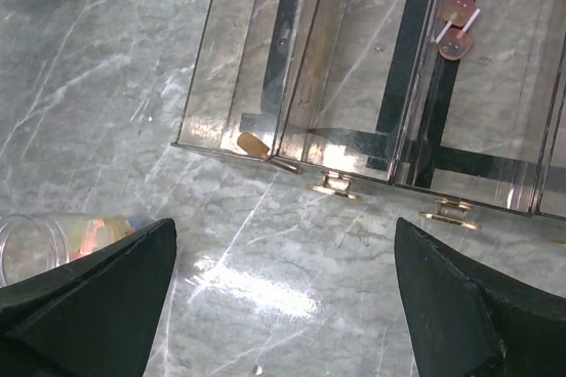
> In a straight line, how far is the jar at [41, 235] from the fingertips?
22.4 cm
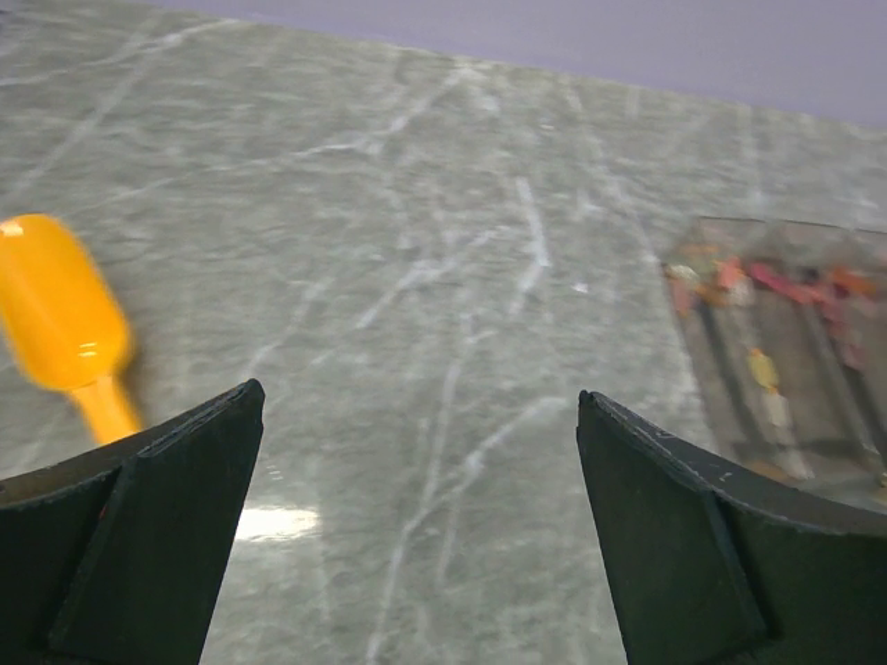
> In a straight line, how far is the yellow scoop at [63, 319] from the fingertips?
28.0 cm
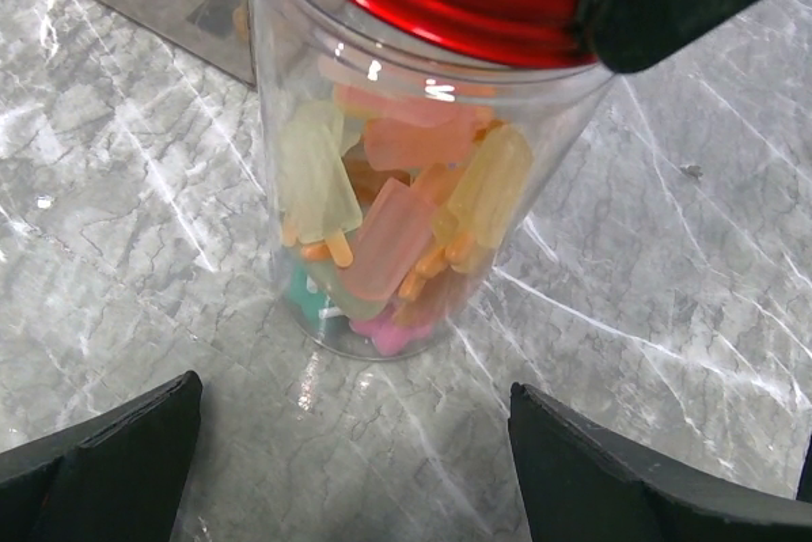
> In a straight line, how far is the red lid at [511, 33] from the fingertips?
10.3 cm
